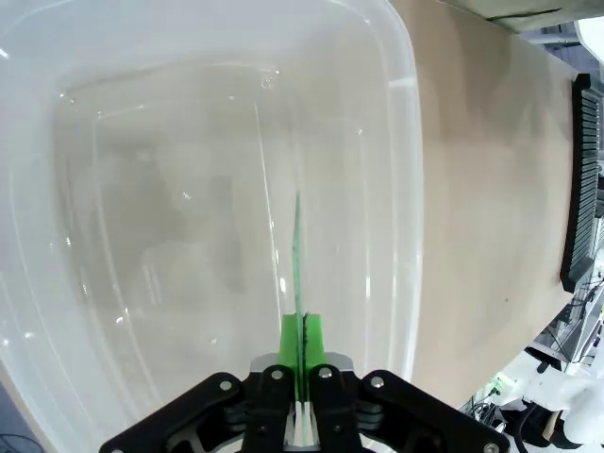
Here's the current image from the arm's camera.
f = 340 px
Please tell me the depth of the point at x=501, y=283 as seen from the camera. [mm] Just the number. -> 451
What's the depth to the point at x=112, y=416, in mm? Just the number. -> 217
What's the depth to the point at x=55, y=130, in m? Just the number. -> 0.16
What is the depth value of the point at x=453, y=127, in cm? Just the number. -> 32
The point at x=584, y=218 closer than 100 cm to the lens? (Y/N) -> Y
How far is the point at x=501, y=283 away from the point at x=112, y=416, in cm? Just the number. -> 52
